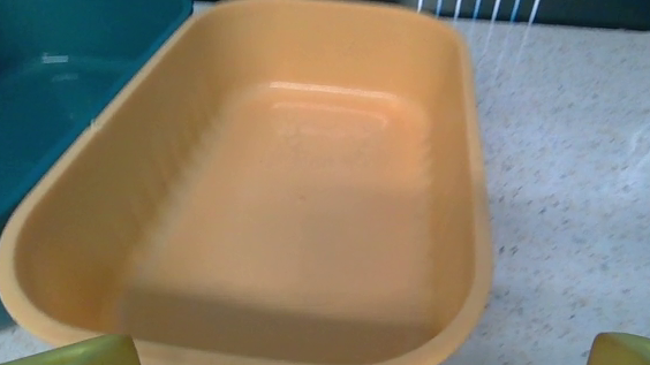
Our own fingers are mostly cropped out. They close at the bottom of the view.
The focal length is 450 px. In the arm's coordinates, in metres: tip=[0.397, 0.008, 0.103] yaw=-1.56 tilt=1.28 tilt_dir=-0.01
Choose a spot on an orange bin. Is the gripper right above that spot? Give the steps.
Orange bin: pixel (475, 199)
Spot straight below the gripper: below the image
Offset right in the image ≈ 0.044 m
Offset up in the image ≈ 0.076 m
Image right, in the arm's axes = (cos(yaw), sin(yaw)) = (cos(-1.56), sin(-1.56)) = (0.011, -1.000)
Image up, in the arm's axes = (-sin(yaw), cos(yaw)) = (1.000, 0.011)
Move = offset right * image right + offset up * image up = 0.044 * (0.011, -1.000) + 0.076 * (1.000, 0.011) = (0.076, -0.043) m
Goal = tip + move = (0.397, 0.008) + (0.076, -0.043) = (0.473, -0.035) m
Length of the move = sqrt(0.076^2 + (-0.043)^2) = 0.087 m
Lined up (within 0.02 m)? 0.087 >= 0.02, so no
